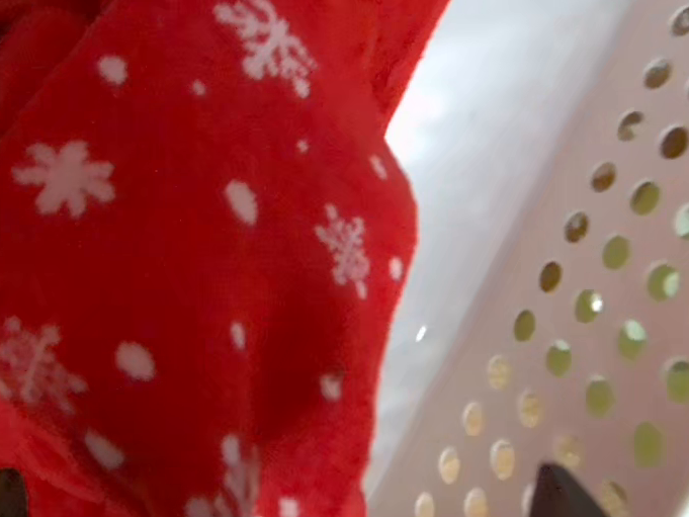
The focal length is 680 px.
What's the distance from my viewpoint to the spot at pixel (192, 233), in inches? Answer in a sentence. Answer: Looking through the camera, the spot at pixel (192, 233) is about 4.0 in away.
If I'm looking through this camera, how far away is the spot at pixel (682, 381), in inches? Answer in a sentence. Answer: From the lens, the spot at pixel (682, 381) is about 6.4 in away.
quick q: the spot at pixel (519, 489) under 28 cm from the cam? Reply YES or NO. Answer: YES.
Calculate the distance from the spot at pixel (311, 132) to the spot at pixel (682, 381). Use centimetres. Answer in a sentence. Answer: The estimated distance from the spot at pixel (682, 381) to the spot at pixel (311, 132) is 9.7 cm.
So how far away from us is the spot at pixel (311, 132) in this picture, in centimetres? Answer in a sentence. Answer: In camera coordinates, the spot at pixel (311, 132) has a depth of 12.2 cm.
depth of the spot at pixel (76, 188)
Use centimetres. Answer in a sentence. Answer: The spot at pixel (76, 188) has a depth from the camera of 9.6 cm.
